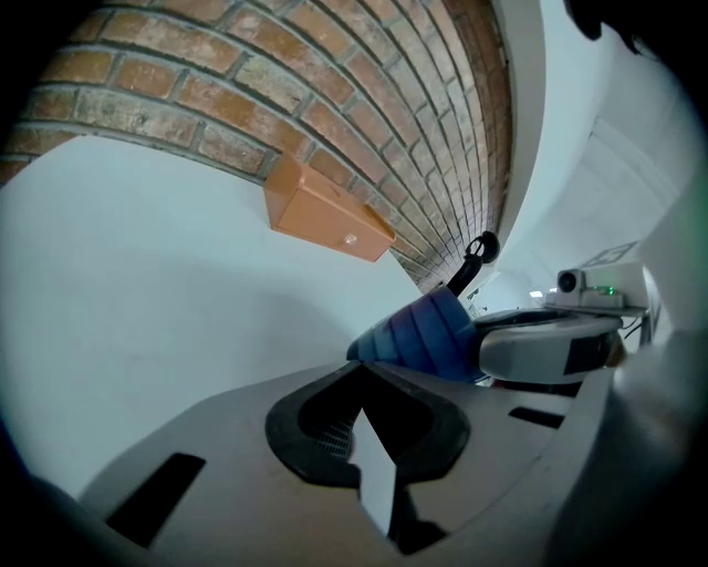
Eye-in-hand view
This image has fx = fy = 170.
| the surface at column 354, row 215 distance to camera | 24.7 cm. |
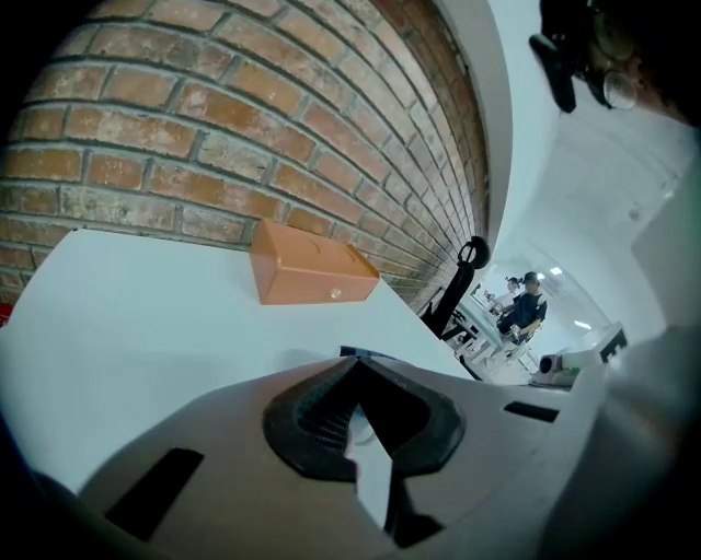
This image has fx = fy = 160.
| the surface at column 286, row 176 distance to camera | 24.8 cm. |
